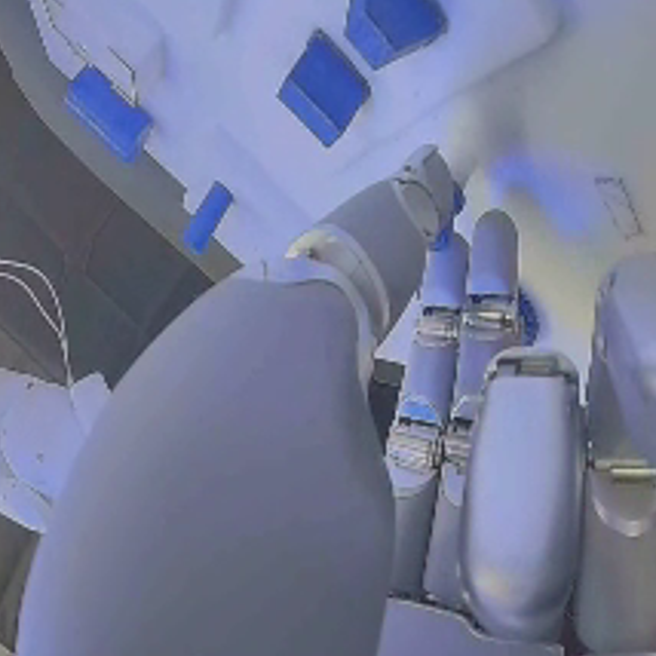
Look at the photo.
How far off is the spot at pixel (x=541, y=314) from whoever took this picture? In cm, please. ~15.8 cm.
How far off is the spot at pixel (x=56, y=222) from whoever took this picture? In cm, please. ~123.5 cm.
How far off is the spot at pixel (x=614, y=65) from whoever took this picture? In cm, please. ~7.4 cm.
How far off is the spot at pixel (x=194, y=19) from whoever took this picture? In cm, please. ~15.3 cm.
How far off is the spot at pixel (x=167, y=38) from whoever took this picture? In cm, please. ~18.3 cm.
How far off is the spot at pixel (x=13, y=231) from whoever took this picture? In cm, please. ~115.1 cm.
